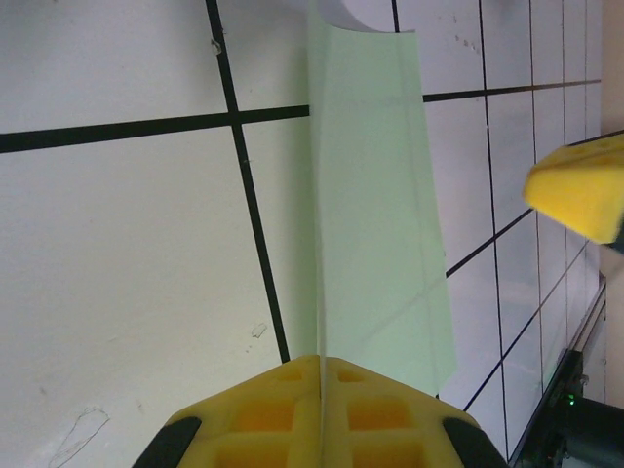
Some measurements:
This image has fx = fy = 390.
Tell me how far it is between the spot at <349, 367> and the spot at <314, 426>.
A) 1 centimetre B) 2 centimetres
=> B
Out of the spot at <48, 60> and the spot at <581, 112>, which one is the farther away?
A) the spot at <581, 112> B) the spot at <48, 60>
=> A
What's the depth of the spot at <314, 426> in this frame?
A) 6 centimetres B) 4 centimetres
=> A
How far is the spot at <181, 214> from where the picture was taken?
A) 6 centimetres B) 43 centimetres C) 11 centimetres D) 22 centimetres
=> C
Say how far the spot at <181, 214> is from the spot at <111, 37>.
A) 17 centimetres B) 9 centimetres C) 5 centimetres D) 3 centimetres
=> C
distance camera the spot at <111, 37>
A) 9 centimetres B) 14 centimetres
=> A
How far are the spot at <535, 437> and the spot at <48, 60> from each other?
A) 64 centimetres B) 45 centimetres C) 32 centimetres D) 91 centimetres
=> B
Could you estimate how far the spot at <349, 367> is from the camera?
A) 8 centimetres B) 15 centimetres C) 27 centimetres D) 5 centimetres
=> A
